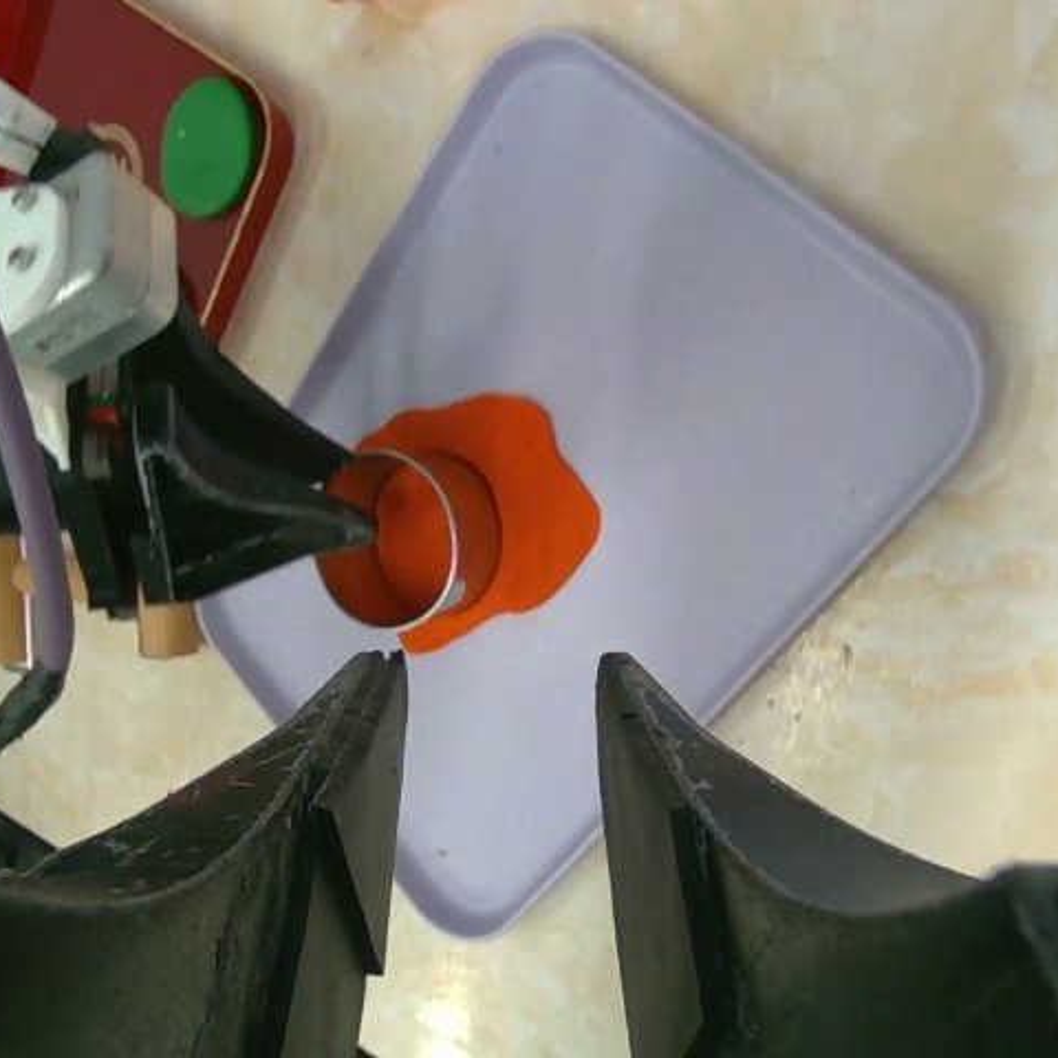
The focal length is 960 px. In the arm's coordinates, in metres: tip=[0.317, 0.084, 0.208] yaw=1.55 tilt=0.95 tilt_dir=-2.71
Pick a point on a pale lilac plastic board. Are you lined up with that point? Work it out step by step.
Pale lilac plastic board: at (607, 274)
Spot straight below the gripper: (810, 578)
Gap right in the image: about -0.073 m
Gap up in the image: about 0.107 m
Image right, in the arm's axes = (cos(yaw), sin(yaw)) = (cos(1.55), sin(1.55)) = (0.021, 1.000)
Image up, in the arm's axes = (-sin(yaw), cos(yaw)) = (-1.000, 0.021)
Move = gap right * image right + gap up * image up = -0.073 * (0.021, 1.000) + 0.107 * (-1.000, 0.021) = (-0.109, -0.071) m
Target = tip + move = (0.317, 0.084) + (-0.109, -0.071) = (0.208, 0.013) m
Distance to move = sqrt((-0.109)^2 + (-0.071)^2) = 0.130 m
Lined up (within 0.02 m)? 0.130 >= 0.02, so no
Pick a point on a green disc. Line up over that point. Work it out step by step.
Green disc: at (212, 131)
Spot straight below the gripper: (810, 578)
Gap right in the image: about -0.268 m
Gap up in the image: about 0.191 m
Image right, in the arm's axes = (cos(yaw), sin(yaw)) = (cos(1.55), sin(1.55)) = (0.021, 1.000)
Image up, in the arm's axes = (-sin(yaw), cos(yaw)) = (-1.000, 0.021)
Move = gap right * image right + gap up * image up = -0.268 * (0.021, 1.000) + 0.191 * (-1.000, 0.021) = (-0.197, -0.264) m
Target = tip + move = (0.317, 0.084) + (-0.197, -0.264) = (0.120, -0.180) m
Distance to move = sqrt((-0.197)^2 + (-0.264)^2) = 0.329 m
Lined up before moving (within 0.02 m)? 0.329 >= 0.02, so no
